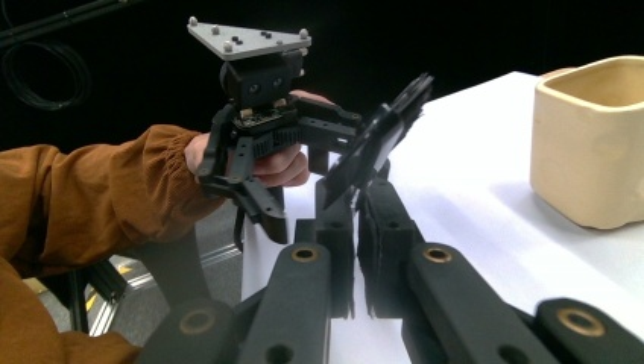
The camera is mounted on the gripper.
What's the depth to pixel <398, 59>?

Depth: 0.866 meters.

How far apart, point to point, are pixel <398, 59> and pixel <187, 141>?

Just about 0.691 meters.

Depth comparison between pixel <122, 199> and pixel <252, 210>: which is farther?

The more distant is pixel <122, 199>.

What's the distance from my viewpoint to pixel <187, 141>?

Approximately 0.332 meters.

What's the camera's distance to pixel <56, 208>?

About 0.335 meters from the camera.

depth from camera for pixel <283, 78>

0.248 meters from the camera.

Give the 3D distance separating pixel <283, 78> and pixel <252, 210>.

Best guess: 0.109 meters.

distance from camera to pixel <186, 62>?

Close to 0.946 meters.

